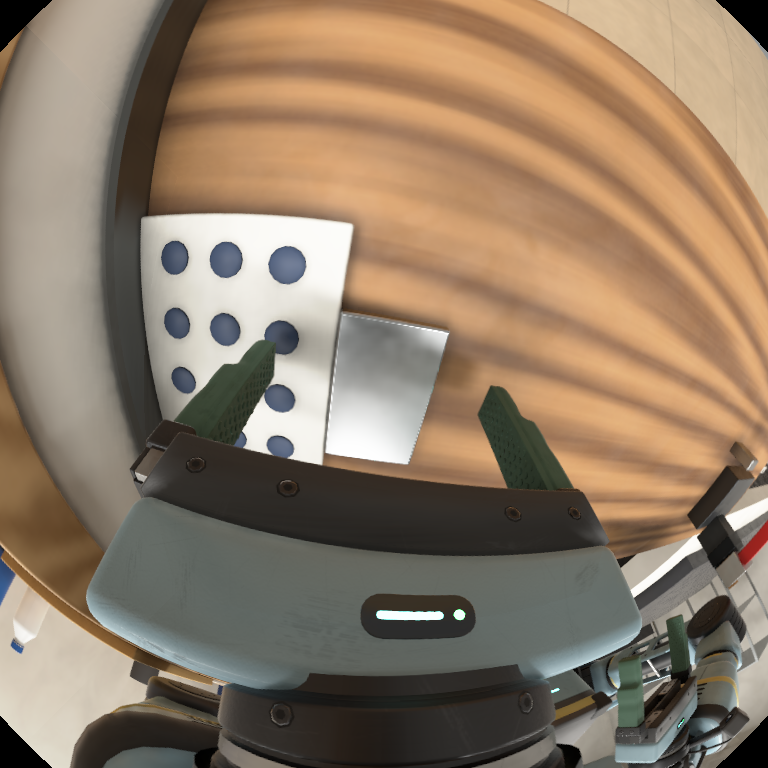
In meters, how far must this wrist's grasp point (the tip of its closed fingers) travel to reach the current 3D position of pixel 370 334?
0.03

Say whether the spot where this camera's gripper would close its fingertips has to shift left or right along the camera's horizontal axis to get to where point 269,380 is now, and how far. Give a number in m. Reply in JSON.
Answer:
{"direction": "left", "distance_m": 0.055}

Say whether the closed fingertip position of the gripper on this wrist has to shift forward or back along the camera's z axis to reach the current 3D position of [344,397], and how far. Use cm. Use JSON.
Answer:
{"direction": "forward", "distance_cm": 2.6}

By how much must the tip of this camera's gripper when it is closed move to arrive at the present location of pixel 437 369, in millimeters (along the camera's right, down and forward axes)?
(30, -6, 18)

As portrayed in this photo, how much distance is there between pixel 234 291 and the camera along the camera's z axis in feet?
0.48

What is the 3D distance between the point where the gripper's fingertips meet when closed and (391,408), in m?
0.04

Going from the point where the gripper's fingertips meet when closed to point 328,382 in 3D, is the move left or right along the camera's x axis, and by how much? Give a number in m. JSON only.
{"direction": "left", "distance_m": 0.032}

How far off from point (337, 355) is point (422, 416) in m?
0.06

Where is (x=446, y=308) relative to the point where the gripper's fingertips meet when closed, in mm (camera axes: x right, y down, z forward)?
(34, -39, 8)

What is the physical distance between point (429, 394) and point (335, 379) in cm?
5.5

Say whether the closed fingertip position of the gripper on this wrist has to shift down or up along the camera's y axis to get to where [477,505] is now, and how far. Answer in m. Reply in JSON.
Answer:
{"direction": "down", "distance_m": 0.029}

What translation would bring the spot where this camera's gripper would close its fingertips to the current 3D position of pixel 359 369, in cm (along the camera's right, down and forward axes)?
(-1.3, -0.6, 1.7)

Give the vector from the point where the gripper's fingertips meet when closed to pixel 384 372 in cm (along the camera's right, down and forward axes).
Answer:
(0.1, -0.5, 1.8)

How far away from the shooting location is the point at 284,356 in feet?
0.54

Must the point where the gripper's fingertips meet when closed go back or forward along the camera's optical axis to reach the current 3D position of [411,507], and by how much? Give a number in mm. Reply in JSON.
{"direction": "back", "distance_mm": 93}

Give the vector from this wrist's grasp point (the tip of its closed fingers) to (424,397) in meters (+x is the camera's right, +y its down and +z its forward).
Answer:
(0.024, 0.010, 0.027)

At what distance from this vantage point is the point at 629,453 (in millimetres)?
223

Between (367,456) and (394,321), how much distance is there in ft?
0.31

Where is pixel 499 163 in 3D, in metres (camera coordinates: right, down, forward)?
(0.059, -0.113, 0.120)

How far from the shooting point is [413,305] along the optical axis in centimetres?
16.0
